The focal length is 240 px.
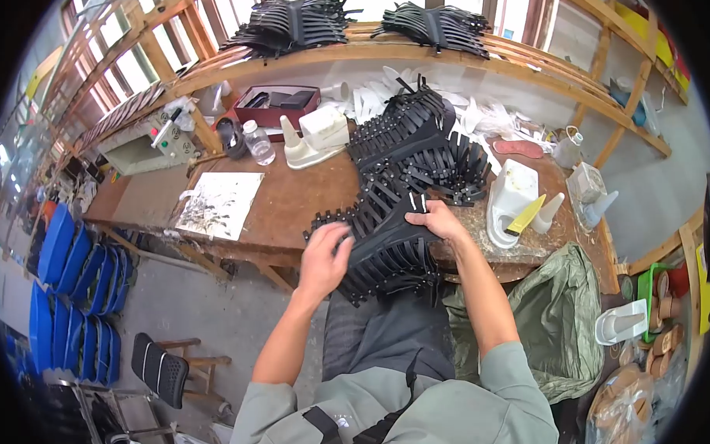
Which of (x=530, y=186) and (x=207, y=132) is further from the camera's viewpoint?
(x=207, y=132)

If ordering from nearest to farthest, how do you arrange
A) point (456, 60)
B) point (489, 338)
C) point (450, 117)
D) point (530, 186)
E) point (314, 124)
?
point (489, 338) < point (456, 60) < point (530, 186) < point (314, 124) < point (450, 117)

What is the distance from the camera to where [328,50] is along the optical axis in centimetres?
44.5

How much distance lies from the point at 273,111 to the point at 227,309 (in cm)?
112.2

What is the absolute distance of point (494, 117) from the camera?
702mm

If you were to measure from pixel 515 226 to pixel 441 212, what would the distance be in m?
0.22

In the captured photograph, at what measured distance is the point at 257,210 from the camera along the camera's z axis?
2.120ft

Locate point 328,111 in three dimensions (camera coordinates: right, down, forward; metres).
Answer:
(-0.077, -0.323, 0.652)

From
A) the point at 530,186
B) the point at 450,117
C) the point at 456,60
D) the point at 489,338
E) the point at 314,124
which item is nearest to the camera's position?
the point at 489,338

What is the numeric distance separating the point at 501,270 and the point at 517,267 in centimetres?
4.8

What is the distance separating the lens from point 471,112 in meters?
0.71

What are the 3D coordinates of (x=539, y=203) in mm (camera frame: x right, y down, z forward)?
(424, -47, 436)

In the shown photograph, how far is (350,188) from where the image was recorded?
650mm

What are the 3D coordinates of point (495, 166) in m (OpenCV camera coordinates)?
(0.437, -0.176, 0.645)

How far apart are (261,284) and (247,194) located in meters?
0.76

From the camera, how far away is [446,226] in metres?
0.43

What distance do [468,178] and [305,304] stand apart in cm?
50.5

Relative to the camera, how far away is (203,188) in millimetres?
715

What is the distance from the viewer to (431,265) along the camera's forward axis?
1.572ft

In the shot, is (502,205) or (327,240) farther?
(502,205)

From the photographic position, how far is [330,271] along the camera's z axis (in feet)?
1.21

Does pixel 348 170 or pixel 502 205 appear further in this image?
pixel 348 170

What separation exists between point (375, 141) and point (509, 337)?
1.928 ft
